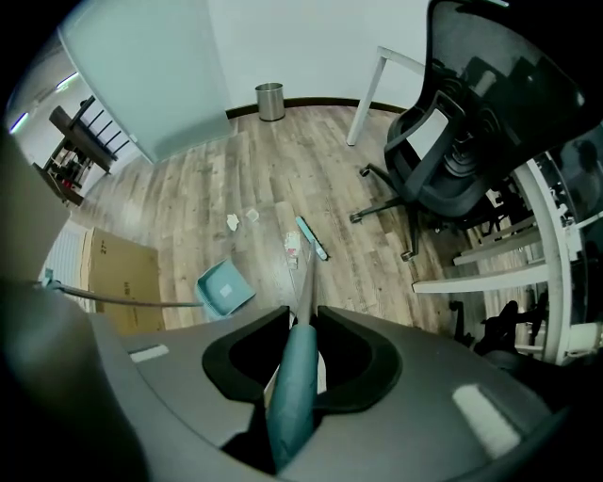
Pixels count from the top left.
- Guess how far the spot at (427,187) is from the lens. Use m. Return JSON.
- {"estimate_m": 0.377}
- From where this photo was taken, how far away is the spot at (265,155) (m)? Return JSON.
- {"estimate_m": 0.927}
- Depth to the spot at (207,303), please. Use m. Return JSON.
- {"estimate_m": 0.556}
- Is the spot at (309,233) set back farther from the camera than the spot at (301,128)? Return JSON.
- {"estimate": false}
- What's the depth of the spot at (333,120) in this frame (m)? Return JSON.
- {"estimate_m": 1.125}
- From this vantage point, how far off is the spot at (268,153) (m)? Return JSON.
- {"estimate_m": 0.935}
- Measure the spot at (265,155) to the spot at (301,128), straight line. Use m. Return JSON.
- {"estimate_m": 0.454}
